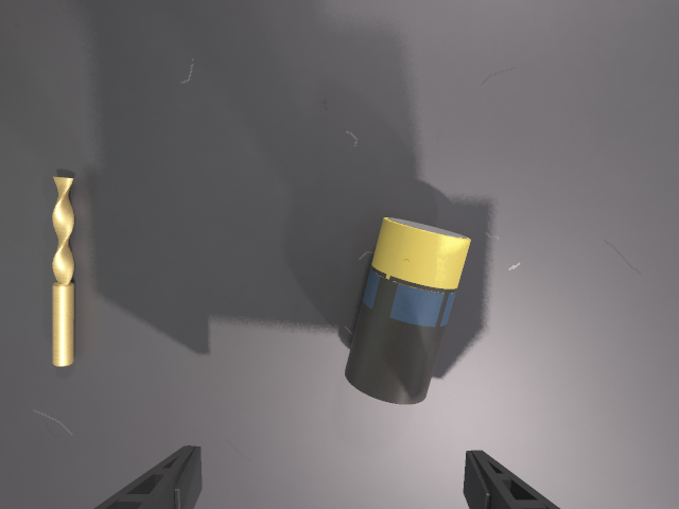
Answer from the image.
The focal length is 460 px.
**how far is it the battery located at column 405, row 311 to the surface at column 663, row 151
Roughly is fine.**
That's roughly 9 cm.

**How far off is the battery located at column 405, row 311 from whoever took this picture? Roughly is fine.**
Close to 13 cm.

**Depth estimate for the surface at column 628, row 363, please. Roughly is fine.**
Roughly 15 cm.

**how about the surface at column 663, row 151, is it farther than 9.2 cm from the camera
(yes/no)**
Yes

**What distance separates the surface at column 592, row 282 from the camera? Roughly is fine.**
Depth: 15 cm.

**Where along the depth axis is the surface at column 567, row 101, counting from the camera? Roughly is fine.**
The depth is 14 cm.

